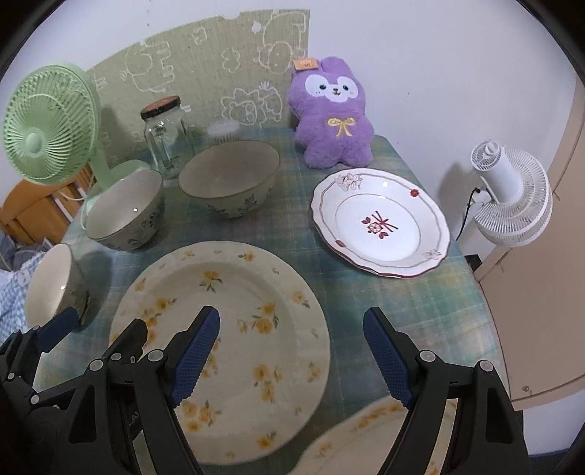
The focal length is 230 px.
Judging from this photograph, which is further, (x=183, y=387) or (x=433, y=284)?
(x=433, y=284)

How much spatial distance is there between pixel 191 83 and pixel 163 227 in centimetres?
30.4

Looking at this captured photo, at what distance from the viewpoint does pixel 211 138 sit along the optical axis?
31.4 cm

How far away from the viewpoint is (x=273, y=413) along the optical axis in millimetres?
132

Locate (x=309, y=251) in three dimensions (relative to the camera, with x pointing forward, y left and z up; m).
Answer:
(0.255, -0.021, -0.002)

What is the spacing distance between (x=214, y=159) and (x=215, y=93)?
21.1 centimetres

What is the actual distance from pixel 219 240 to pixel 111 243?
13.9cm

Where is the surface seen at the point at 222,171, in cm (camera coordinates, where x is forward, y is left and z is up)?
(28.7, 9.4, 10.8)

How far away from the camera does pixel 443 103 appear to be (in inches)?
14.46

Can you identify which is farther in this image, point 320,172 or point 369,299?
point 320,172

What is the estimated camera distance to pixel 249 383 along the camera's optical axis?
166mm

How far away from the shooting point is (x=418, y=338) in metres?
0.19

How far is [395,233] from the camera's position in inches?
10.35

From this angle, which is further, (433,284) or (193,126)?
(193,126)

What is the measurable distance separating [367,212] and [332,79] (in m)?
0.24

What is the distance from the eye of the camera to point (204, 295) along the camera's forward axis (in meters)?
0.21

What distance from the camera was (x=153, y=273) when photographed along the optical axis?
0.661 ft

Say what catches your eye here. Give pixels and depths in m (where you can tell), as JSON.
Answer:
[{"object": "yellow-flowered plate", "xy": [219, 343]}, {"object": "red-patterned plates", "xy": [380, 223], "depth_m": 0.274}, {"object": "checked tablecloth", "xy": [420, 311], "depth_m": 0.205}]
